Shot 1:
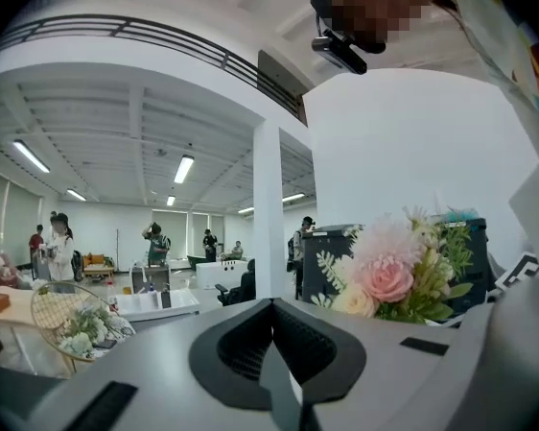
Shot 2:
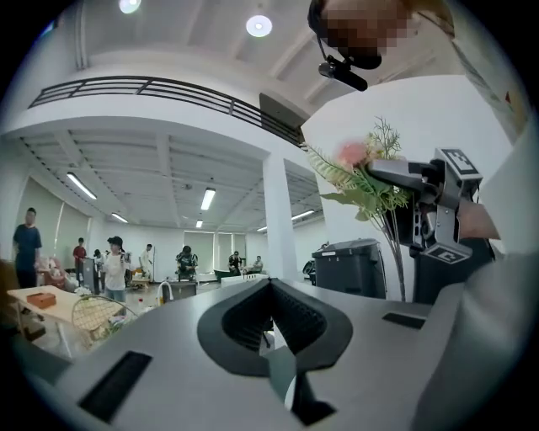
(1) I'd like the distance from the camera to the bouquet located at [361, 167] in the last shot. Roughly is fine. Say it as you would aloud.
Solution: Fifteen centimetres
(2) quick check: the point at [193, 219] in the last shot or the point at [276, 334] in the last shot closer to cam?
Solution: The point at [276, 334] in the last shot
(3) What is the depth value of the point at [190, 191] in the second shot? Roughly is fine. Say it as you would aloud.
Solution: Two hundred eighty-three centimetres
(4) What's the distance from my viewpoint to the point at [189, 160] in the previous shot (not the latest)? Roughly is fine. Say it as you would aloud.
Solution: Two hundred sixteen centimetres
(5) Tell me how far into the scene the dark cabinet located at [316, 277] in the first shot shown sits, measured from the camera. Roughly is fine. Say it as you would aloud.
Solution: One hundred twelve centimetres
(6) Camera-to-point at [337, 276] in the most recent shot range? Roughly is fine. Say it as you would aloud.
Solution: Ninety-two centimetres
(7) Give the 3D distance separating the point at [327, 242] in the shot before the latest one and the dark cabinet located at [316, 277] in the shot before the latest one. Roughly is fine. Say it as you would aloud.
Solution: Thirty-two centimetres
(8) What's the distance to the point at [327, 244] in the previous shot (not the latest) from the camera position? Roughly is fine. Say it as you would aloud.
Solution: One hundred nine centimetres
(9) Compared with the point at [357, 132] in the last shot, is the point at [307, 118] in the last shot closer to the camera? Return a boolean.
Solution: False
